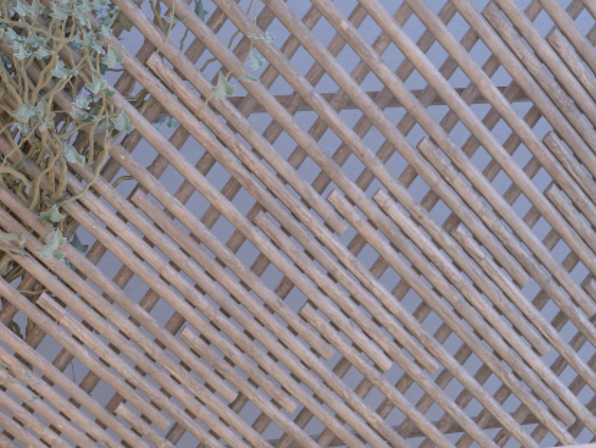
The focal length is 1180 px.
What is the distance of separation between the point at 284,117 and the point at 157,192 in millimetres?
342

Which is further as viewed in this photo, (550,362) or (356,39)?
(550,362)

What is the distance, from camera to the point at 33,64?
9.82 feet

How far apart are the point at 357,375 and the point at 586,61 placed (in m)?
1.49

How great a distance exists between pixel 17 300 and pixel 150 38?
0.63m

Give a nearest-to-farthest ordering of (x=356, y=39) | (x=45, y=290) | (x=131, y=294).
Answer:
1. (x=45, y=290)
2. (x=356, y=39)
3. (x=131, y=294)

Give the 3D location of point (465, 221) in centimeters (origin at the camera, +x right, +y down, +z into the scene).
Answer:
(42, -1, 325)

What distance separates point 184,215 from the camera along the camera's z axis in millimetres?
3059

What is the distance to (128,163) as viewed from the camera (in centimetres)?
303

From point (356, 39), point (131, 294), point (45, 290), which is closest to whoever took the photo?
point (45, 290)

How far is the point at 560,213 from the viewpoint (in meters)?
3.34

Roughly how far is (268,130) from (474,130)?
502 mm

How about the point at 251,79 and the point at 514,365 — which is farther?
the point at 514,365

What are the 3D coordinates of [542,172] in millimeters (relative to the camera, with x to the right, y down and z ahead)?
(847, -165, 4615)

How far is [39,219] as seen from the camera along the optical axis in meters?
2.97

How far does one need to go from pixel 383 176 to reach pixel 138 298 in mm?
1432

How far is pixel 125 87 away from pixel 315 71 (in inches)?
17.6

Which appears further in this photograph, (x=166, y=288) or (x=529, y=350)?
(x=529, y=350)

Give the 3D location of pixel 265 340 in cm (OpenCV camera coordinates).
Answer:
(-8, 26, 310)

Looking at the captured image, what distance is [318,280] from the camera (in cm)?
314

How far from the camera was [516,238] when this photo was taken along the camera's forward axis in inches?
130

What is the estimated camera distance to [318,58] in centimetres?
317

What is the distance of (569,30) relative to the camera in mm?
3339
